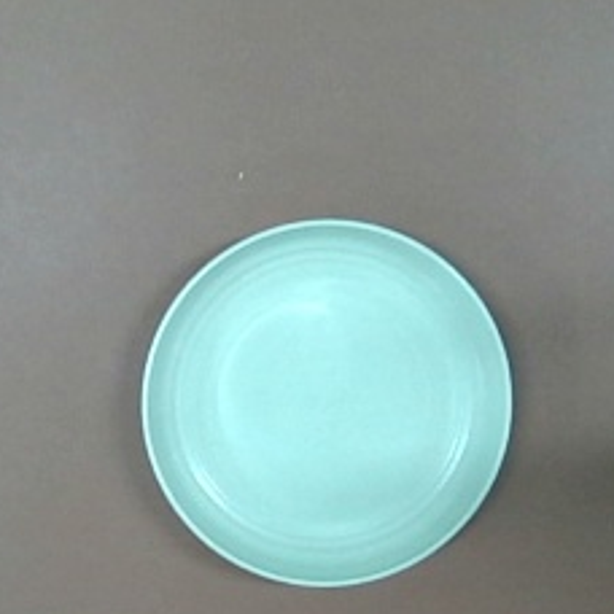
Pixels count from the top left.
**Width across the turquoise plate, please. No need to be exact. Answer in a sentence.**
For the turquoise plate, the width is 19 centimeters.

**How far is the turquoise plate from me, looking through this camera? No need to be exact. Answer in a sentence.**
The distance between the camera and the turquoise plate comes out to 54 centimeters.

